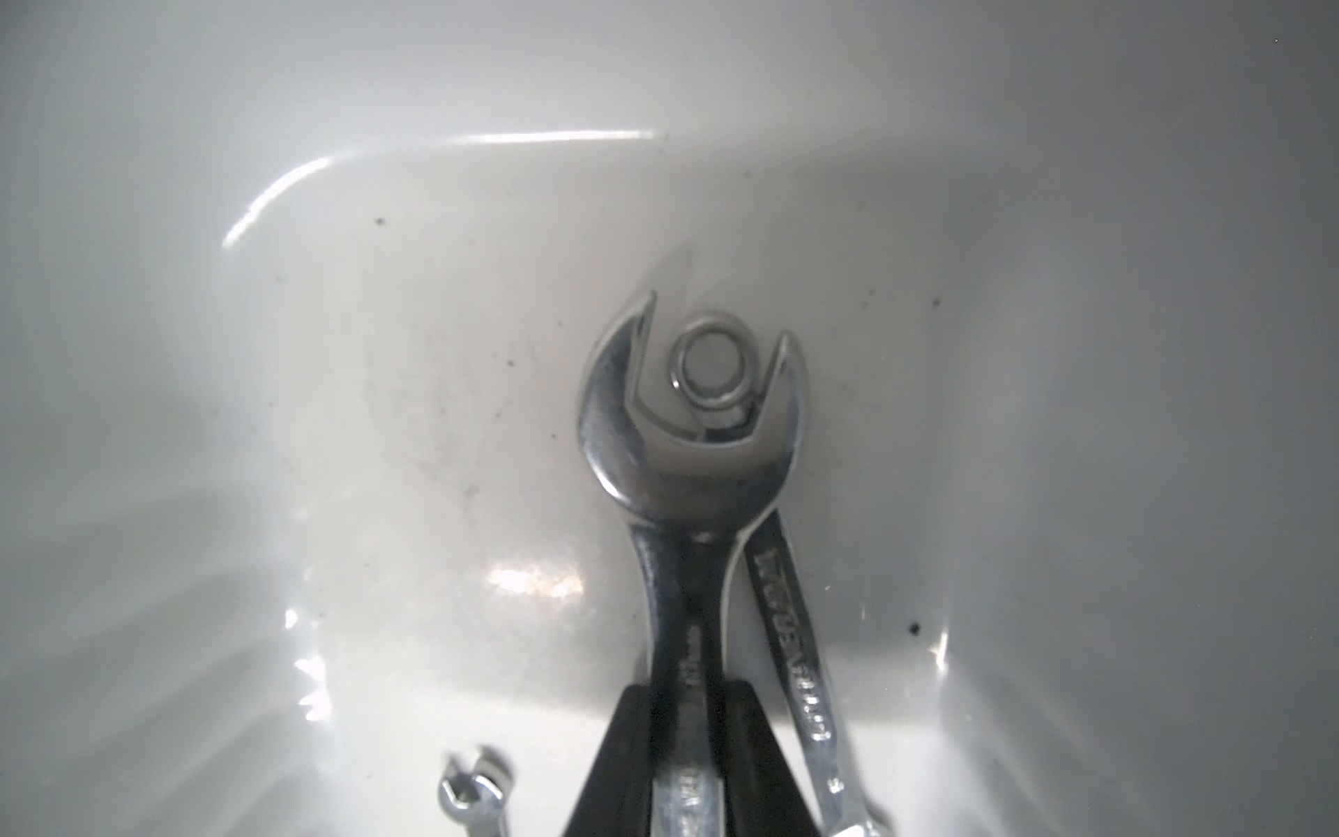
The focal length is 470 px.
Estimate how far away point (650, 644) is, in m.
0.090
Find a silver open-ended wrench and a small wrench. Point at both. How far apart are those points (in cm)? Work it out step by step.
Silver open-ended wrench: pixel (689, 449), depth ≈ 8.0 cm
Small wrench: pixel (472, 796), depth ≈ 10.4 cm
Offset across the image ≈ 8.7 cm
Depth offset = 10.4 - 8.0 = 2.4 cm
Straight-line distance = √(offset across the image² + depth offset²) = √(8.7² + 2.4²) = 9.0 cm
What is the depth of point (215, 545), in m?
0.084
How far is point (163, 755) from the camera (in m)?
0.078
